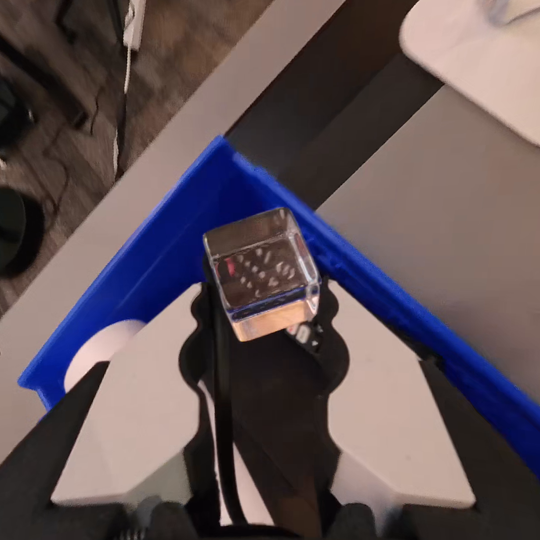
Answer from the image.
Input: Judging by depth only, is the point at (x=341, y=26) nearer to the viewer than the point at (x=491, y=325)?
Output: No
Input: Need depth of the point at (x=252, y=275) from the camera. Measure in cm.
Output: 13.3
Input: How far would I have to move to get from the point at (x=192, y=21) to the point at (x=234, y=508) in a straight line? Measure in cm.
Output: 164.3
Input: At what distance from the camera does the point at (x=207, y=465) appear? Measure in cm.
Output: 7.2
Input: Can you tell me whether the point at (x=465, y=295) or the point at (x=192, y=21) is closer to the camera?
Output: point at (x=465, y=295)
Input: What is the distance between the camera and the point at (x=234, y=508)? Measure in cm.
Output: 13.6
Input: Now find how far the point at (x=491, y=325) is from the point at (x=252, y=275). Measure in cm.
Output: 18.5
